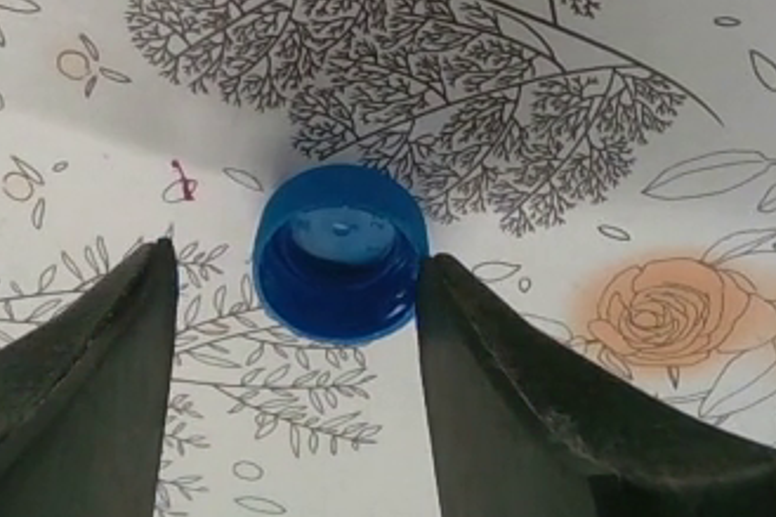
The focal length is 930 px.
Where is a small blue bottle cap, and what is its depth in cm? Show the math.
Location: (340, 244)
Opposite edges: (321, 341), (358, 165)
Apparent span = sqrt((358 - 321)^2 + (341 - 165)^2) = 180 px
True span: about 3.1 cm
Distance from the camera = focal length * true span / apparent span = 930 * 3.1 / 180 = 16.0 cm
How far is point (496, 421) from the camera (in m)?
0.087
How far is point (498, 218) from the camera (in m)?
0.166
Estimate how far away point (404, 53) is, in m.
0.152
